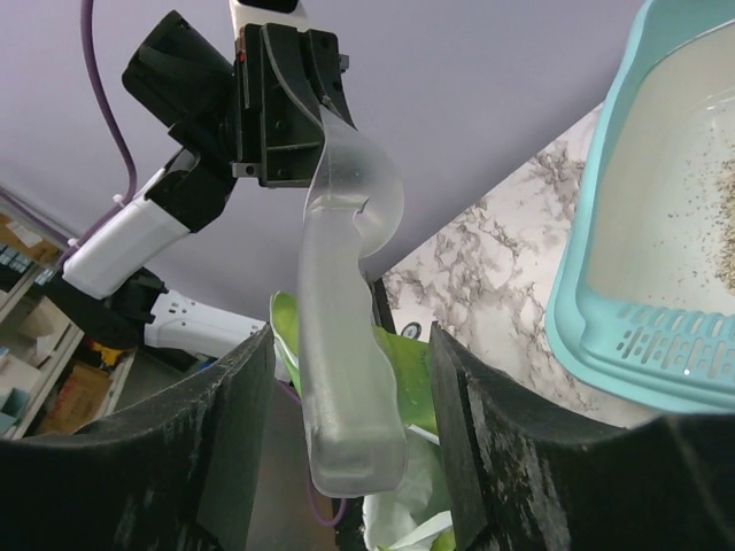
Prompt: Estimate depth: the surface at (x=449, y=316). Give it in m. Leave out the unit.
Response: 0.678

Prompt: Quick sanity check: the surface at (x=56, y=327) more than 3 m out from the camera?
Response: No.

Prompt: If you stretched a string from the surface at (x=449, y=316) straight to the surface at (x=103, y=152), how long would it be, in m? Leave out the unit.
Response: 0.599

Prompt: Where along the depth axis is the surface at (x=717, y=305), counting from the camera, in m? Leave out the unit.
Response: 0.427

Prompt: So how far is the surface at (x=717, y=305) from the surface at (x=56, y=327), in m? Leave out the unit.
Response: 2.782

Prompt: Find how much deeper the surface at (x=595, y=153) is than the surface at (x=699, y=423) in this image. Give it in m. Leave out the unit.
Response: 0.412

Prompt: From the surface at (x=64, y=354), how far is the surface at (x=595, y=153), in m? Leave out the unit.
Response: 2.514

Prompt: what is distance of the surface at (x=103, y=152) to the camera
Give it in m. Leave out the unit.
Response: 0.706

